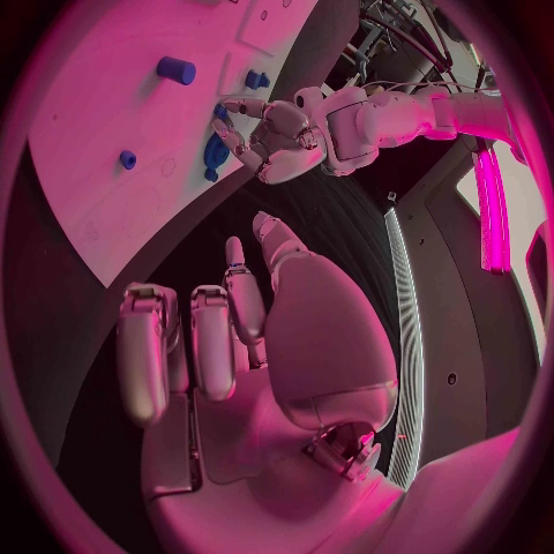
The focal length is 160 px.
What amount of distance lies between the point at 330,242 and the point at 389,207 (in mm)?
2785

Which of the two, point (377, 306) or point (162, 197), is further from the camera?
point (377, 306)

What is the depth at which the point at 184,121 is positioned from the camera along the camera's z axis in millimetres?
137

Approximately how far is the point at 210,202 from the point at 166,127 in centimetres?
24.0

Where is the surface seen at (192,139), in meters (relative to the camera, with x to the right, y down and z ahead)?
(-0.113, -0.154, 0.169)

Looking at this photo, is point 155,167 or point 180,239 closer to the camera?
point 155,167

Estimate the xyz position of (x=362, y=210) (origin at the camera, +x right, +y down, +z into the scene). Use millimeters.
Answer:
(1338, -771, 1996)

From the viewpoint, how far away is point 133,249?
0.179m

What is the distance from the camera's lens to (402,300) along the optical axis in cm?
166.3

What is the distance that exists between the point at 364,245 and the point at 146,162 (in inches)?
74.29

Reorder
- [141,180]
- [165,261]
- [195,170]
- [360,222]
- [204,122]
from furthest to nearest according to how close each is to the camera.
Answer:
1. [360,222]
2. [165,261]
3. [195,170]
4. [204,122]
5. [141,180]

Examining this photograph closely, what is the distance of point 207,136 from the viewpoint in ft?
0.632

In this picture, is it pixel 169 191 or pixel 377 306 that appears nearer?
pixel 169 191

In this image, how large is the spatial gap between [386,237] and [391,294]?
114.8 cm

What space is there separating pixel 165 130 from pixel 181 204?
0.128 metres

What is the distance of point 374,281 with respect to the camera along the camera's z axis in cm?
144.9

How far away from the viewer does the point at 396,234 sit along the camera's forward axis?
2317mm

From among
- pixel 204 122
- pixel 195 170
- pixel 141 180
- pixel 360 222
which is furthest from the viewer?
pixel 360 222

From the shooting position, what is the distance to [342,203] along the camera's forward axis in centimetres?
160.6

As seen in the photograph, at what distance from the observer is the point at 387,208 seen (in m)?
2.724

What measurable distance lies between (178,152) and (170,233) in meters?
0.146

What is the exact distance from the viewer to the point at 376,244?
187.4 cm

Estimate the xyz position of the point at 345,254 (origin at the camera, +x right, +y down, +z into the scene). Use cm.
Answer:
(63.7, -14.8, 126.1)
